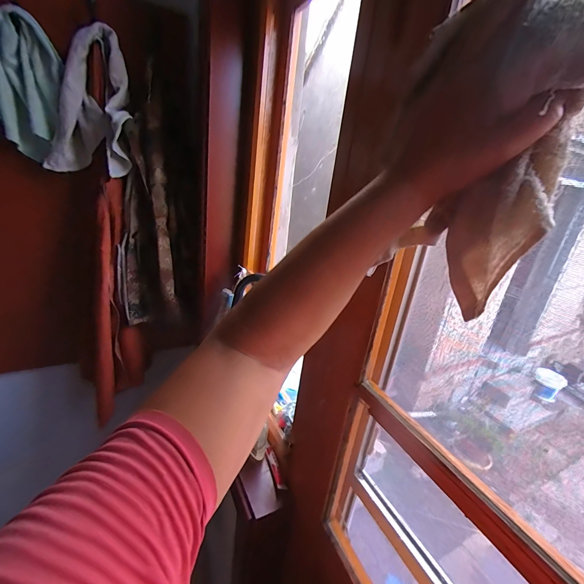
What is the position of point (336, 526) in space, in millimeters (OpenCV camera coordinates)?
(85, 445, 550)

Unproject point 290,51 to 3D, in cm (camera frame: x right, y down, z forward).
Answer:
(-0.4, -55.3, 66.5)

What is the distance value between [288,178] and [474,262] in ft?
2.248

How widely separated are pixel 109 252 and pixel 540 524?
275.7cm

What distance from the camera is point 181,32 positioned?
77.5cm

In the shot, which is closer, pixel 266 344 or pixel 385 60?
pixel 266 344

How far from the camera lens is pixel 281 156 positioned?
0.759m

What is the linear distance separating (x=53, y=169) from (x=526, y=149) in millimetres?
981

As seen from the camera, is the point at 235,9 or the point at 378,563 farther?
the point at 378,563

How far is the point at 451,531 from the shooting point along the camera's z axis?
5.565 feet

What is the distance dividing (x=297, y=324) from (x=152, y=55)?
2.857 feet

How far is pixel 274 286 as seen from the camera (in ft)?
0.905

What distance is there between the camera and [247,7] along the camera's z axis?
64.8cm

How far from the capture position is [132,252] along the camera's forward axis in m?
0.851

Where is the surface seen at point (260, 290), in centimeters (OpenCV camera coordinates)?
(-3.0, -0.1, 27.7)

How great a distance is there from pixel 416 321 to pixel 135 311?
2.036 m

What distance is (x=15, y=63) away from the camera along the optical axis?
0.637 metres

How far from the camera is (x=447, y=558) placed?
5.339 ft

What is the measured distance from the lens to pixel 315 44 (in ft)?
6.998

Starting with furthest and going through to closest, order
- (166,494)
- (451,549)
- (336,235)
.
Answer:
(451,549)
(336,235)
(166,494)

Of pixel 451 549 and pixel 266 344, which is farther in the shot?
pixel 451 549

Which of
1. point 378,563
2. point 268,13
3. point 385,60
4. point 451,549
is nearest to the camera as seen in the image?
point 385,60

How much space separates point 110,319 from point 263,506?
0.689 meters
